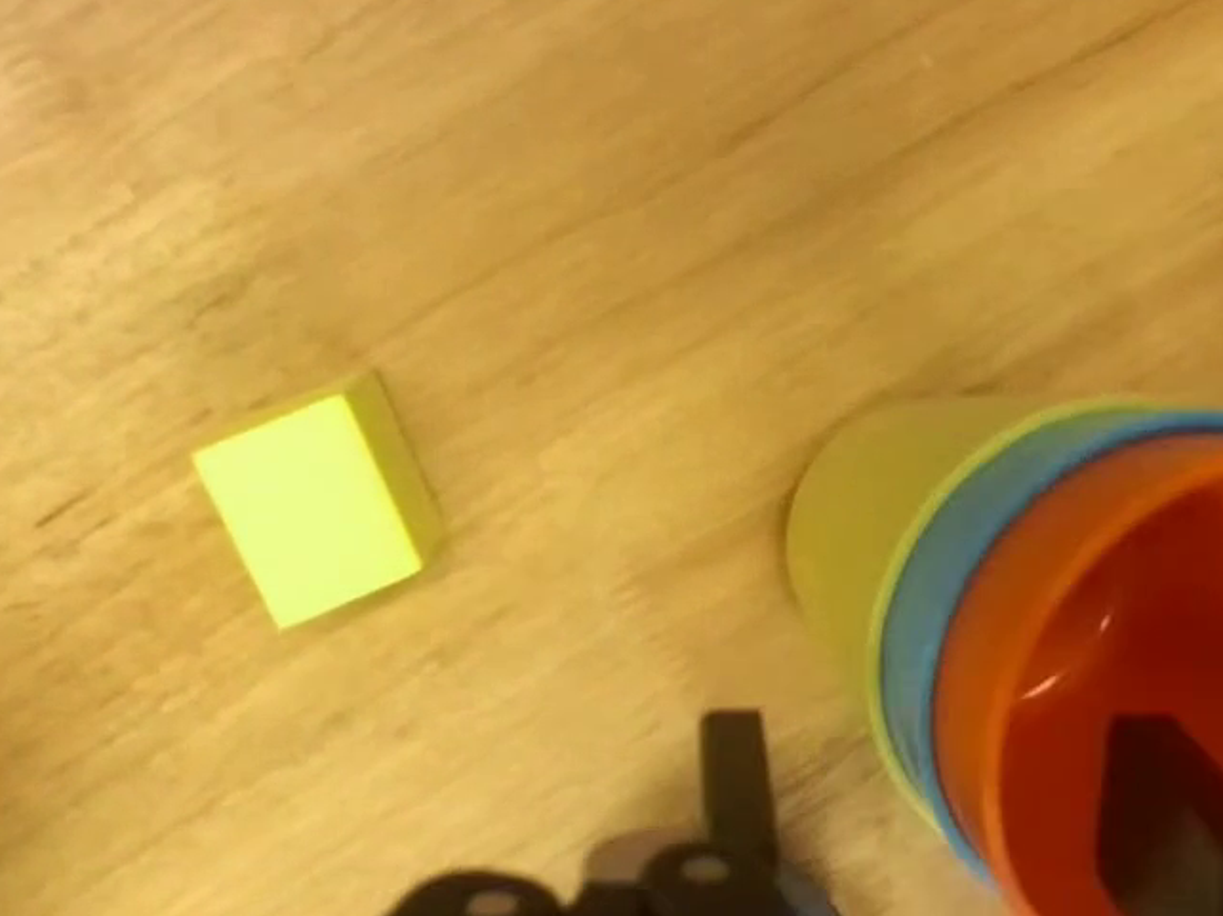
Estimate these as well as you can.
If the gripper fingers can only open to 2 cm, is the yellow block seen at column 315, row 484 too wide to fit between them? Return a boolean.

True

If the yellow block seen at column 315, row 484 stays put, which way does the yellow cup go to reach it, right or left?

Left

